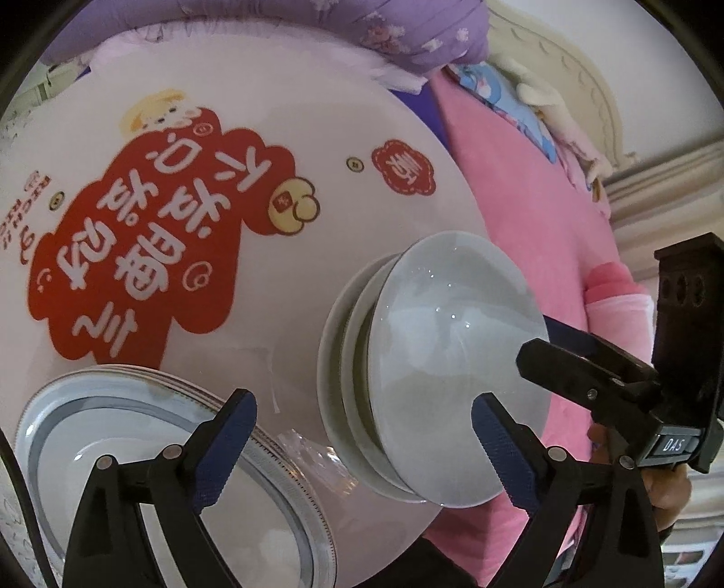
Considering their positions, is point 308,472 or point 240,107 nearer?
point 308,472

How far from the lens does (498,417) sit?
8.6 cm

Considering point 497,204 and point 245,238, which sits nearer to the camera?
point 245,238

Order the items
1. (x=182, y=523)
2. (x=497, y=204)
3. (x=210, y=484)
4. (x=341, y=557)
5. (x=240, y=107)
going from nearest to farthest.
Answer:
(x=182, y=523), (x=210, y=484), (x=341, y=557), (x=240, y=107), (x=497, y=204)

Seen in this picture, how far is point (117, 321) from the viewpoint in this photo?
0.383 feet

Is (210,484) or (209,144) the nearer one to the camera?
(210,484)

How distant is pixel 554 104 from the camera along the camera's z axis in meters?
0.716

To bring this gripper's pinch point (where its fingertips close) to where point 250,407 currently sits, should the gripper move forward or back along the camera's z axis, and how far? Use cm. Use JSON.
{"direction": "back", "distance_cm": 3.3}

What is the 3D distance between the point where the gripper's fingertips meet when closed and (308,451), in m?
0.057

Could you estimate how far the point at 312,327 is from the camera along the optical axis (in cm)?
16.8

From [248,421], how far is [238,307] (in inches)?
2.98

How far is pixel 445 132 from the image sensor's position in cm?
58.3

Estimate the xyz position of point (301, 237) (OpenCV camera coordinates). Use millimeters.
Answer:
(-39, -48, 177)

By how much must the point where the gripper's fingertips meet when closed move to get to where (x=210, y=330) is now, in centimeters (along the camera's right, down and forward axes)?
(-8.2, -2.6, 1.1)

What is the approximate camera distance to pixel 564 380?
0.120m

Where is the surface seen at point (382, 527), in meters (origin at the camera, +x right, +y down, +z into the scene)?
(0.013, 0.142, 0.155)

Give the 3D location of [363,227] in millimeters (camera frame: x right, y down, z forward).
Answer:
(0, -60, 199)

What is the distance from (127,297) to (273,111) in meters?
0.182

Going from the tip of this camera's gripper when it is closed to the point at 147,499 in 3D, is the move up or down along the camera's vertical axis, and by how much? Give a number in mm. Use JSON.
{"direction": "down", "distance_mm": 19}

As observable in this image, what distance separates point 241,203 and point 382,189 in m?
0.109

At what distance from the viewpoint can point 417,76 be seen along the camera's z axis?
17.35 inches

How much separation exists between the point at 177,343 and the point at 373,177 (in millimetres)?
184

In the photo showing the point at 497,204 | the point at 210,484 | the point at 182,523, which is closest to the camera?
the point at 182,523

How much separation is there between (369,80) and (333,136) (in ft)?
0.431

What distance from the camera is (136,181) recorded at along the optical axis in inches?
5.21

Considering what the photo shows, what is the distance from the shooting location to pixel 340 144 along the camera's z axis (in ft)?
0.690

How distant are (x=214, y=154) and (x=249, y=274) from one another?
9.6 centimetres
